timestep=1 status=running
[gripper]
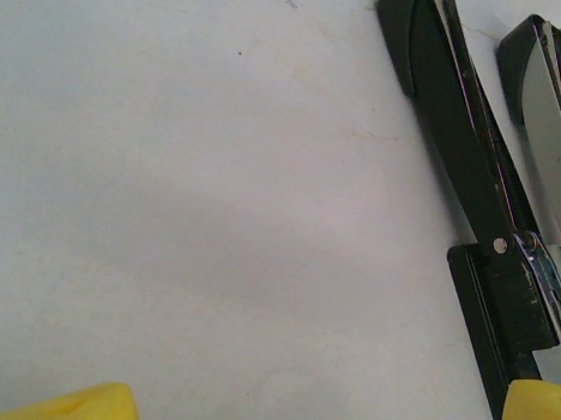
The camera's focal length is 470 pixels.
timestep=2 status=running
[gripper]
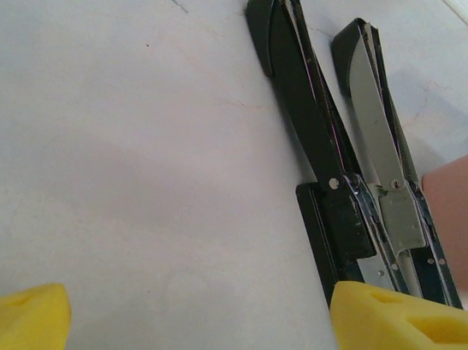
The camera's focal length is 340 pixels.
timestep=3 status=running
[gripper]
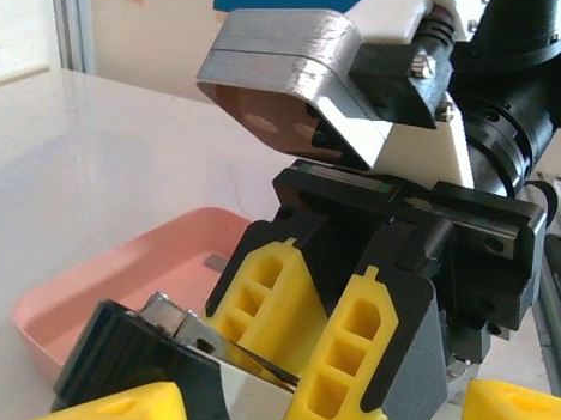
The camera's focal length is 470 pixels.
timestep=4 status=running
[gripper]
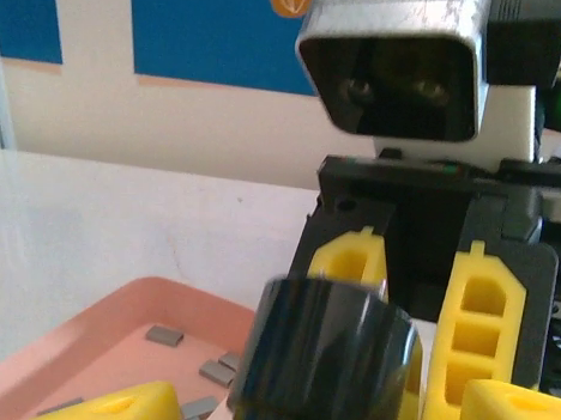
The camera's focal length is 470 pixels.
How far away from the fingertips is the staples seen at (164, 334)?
30.3 centimetres
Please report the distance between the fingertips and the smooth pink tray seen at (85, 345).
28.7 centimetres
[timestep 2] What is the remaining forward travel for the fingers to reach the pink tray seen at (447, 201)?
15.3 centimetres
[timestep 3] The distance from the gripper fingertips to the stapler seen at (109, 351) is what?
4.2 centimetres
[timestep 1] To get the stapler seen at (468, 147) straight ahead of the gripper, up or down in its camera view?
up
